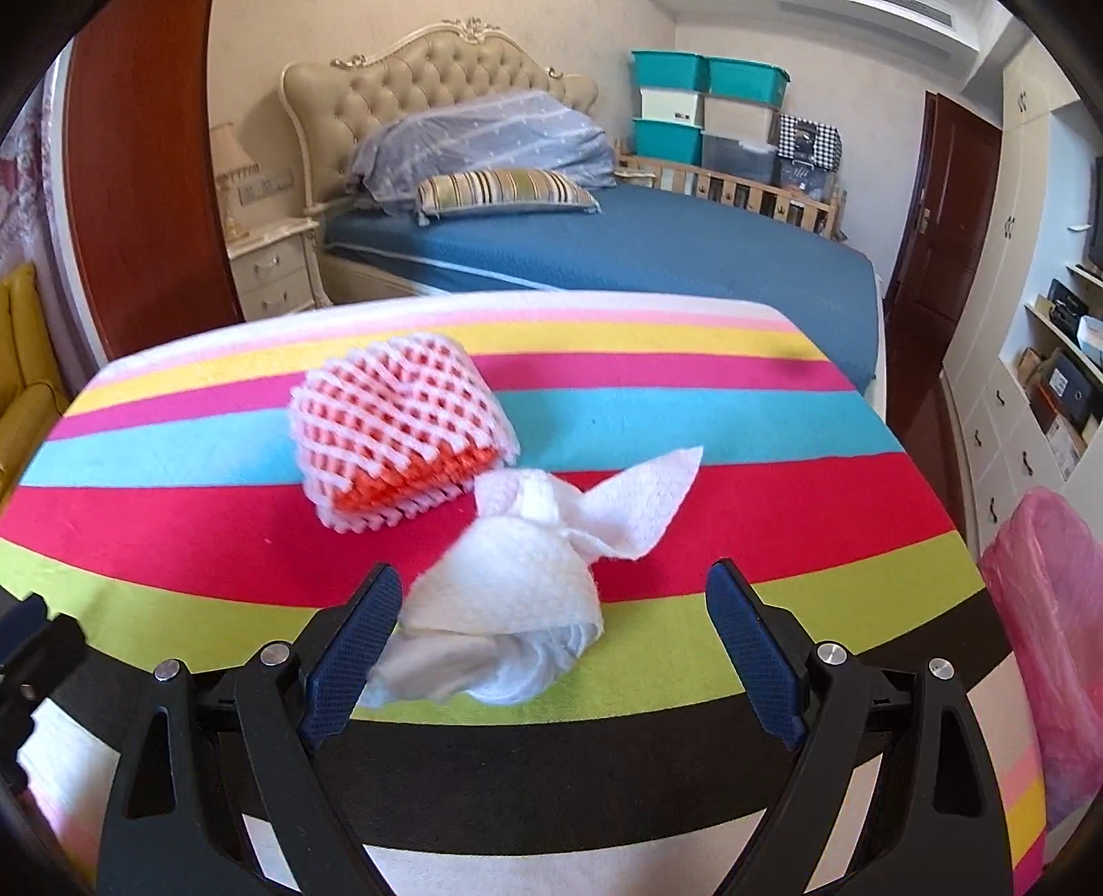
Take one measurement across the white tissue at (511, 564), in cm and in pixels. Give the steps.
True size ≈ 4.6 cm
Edges: (461, 535), (602, 618)
Apparent size = √((602 − 461)² + (618 − 535)²) = 164 px
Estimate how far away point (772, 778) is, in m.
0.096
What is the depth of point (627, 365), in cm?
26.5
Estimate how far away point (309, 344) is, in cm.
28.6
